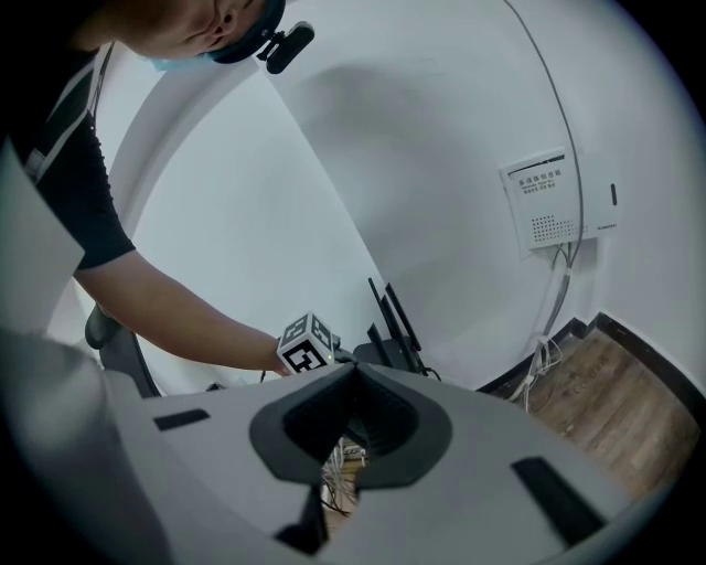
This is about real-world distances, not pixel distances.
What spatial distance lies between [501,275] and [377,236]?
31.8 centimetres

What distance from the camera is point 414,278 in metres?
0.33

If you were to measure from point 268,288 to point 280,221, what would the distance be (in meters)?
0.21

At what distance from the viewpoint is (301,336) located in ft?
0.73

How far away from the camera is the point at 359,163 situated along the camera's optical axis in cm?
26.8

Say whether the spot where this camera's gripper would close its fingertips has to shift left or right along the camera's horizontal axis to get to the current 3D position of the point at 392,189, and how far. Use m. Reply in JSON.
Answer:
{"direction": "right", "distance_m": 0.074}

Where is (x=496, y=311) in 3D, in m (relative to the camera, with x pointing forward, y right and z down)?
(0.357, 0.371, 0.079)

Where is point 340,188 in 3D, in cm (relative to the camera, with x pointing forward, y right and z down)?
(28.4, -2.9, -17.3)

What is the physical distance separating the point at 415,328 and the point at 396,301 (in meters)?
0.11

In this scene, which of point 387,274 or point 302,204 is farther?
point 302,204

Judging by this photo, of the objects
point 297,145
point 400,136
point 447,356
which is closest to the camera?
point 400,136

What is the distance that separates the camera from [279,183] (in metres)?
0.38

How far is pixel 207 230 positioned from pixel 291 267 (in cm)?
32.9

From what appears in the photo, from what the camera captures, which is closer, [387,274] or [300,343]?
[300,343]

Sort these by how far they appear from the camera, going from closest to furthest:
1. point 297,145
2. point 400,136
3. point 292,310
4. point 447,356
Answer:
point 400,136 < point 297,145 < point 447,356 < point 292,310

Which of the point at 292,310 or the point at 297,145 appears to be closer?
the point at 297,145

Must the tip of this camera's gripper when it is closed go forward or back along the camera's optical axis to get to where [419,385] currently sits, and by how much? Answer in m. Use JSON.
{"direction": "back", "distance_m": 0.033}

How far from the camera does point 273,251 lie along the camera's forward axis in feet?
1.44

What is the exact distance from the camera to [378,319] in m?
0.49

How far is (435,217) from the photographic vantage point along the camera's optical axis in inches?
11.62

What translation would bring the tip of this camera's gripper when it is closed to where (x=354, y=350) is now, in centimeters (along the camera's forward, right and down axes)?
(36.5, 0.4, 15.1)

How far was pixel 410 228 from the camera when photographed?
304 millimetres

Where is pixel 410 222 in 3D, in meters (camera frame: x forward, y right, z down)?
(0.300, 0.105, -0.113)

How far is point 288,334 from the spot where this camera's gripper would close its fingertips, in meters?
0.18

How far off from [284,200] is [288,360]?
0.38 m

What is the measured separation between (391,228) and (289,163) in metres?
0.32

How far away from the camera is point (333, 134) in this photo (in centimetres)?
24.9
